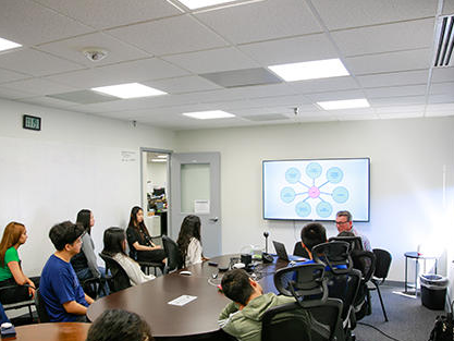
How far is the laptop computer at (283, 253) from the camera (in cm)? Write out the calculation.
Edges: (275, 251), (307, 251)
Physical span ≈ 36.5 cm
Apparent span = 307 − 275 = 32 px
Focal length ≈ 400 px
Depth = focal length × physical span / apparent span = 400 × 36.5 / 32 = 456.2 cm
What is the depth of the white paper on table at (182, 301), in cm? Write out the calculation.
Edges: (167, 303), (197, 296)
Physical span ≈ 21.9 cm
Apparent span = √((197 − 167)² + (303 − 296)²) = 31 px
Depth = focal length × physical span / apparent span = 400 × 21.9 / 31 = 282.6 cm
